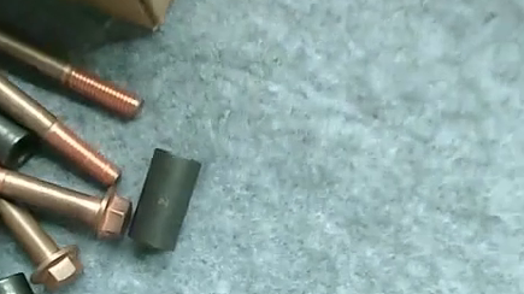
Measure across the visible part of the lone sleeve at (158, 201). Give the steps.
Physical span ≈ 1.7 cm
Edge pixels: (140, 195), (186, 210)
Apparent span = √((186 - 140)² + (210 - 195)²) = 48 px
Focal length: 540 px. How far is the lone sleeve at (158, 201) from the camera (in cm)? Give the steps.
Depth = focal length × physical span / apparent span = 540 × 1.7 / 48 = 19.1 cm
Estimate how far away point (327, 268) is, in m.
0.201
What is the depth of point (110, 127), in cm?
20.7
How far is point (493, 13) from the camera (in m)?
0.198
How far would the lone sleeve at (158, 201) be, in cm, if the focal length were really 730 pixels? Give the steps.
Depth = focal length × physical span / apparent span = 730 × 1.7 / 48 = 25.9 cm
